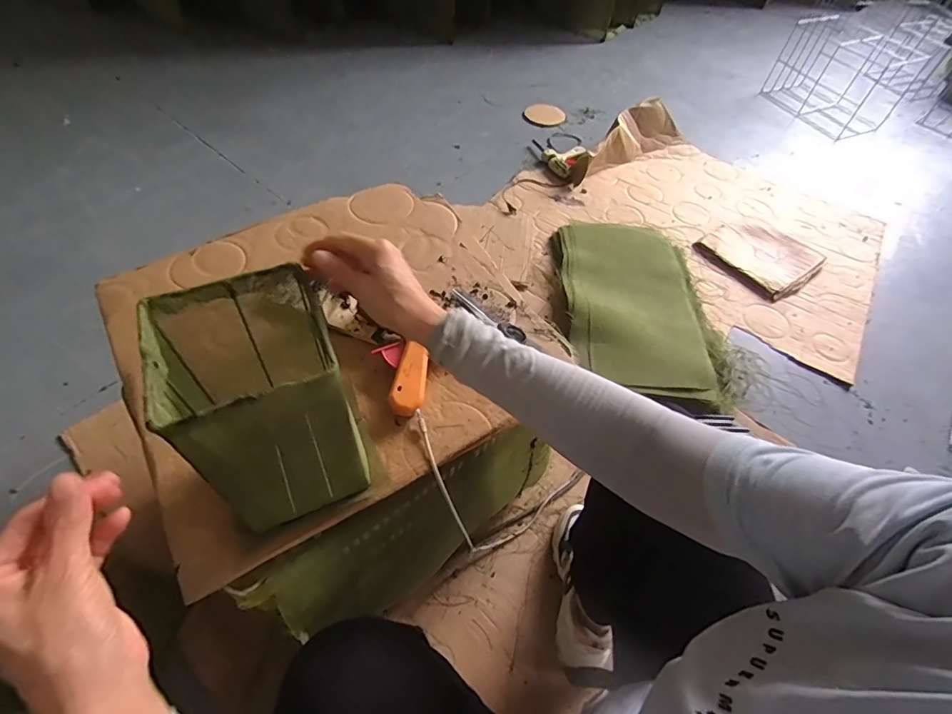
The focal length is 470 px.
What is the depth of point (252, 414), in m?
0.42
